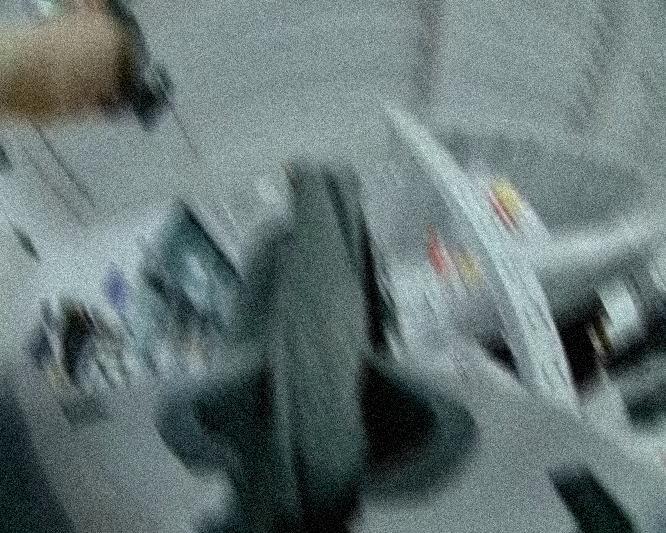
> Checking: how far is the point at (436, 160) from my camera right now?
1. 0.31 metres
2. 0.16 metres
1. 0.31 metres
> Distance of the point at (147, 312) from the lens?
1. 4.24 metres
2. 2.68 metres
2. 2.68 metres
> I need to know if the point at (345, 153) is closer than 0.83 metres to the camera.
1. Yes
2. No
2. No
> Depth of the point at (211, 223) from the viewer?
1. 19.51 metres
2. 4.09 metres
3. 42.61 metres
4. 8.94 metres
2. 4.09 metres
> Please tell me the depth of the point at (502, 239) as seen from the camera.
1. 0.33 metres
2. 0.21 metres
2. 0.21 metres
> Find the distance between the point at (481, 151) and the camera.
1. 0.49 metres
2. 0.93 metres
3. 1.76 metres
1. 0.49 metres
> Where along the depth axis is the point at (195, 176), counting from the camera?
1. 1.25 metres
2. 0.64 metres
1. 1.25 metres
